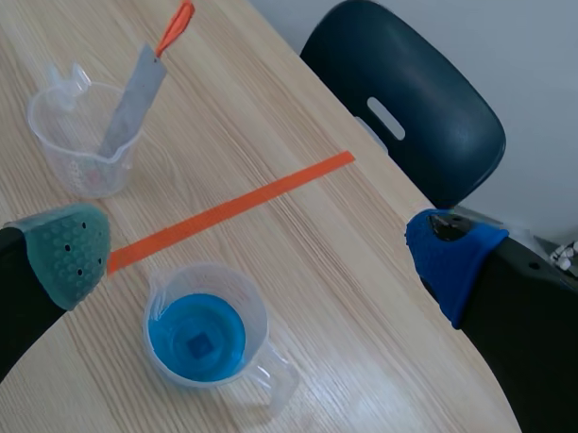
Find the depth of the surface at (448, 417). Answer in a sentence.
The surface at (448, 417) appears at a camera distance of 40.0 centimetres.

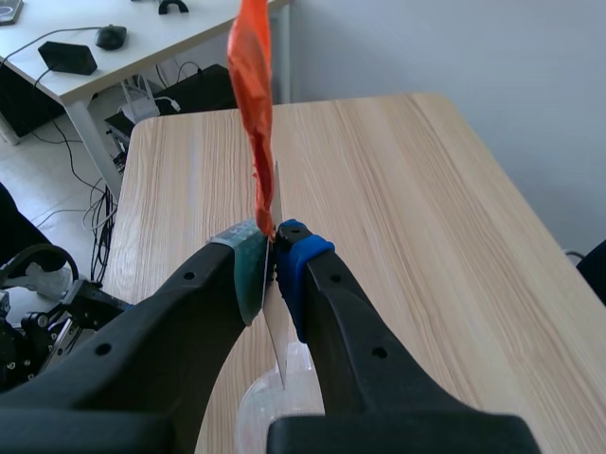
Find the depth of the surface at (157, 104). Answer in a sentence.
The surface at (157, 104) appears at a camera distance of 112.9 centimetres.

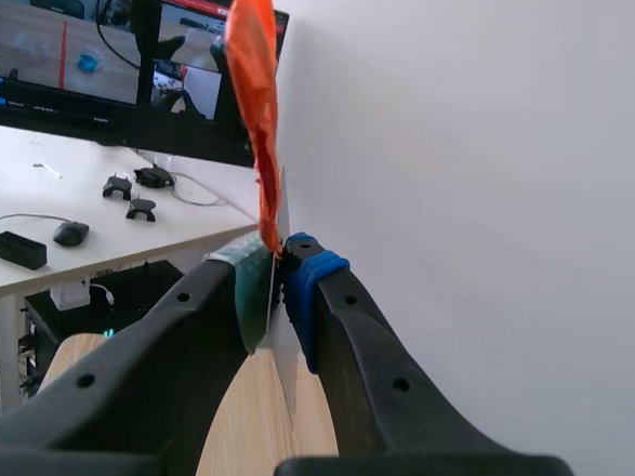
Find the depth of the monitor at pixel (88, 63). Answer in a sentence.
The monitor at pixel (88, 63) appears at a camera distance of 89.9 centimetres.

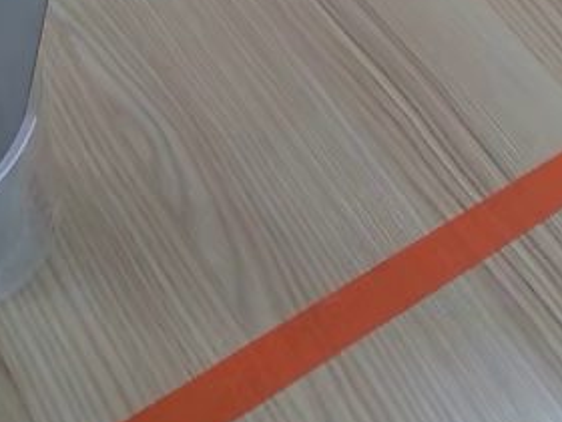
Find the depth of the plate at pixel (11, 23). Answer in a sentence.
The plate at pixel (11, 23) appears at a camera distance of 22.0 centimetres.

